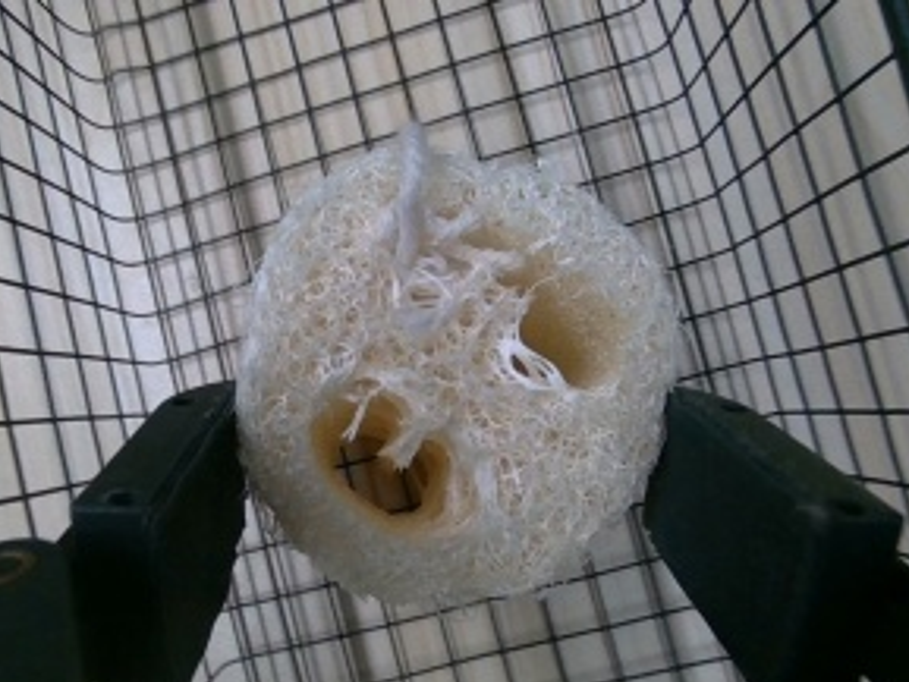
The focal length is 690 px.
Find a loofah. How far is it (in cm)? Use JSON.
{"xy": [457, 375], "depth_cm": 8.5}
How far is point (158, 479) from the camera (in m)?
0.074
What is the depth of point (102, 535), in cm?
6.7
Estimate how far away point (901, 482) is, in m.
0.146
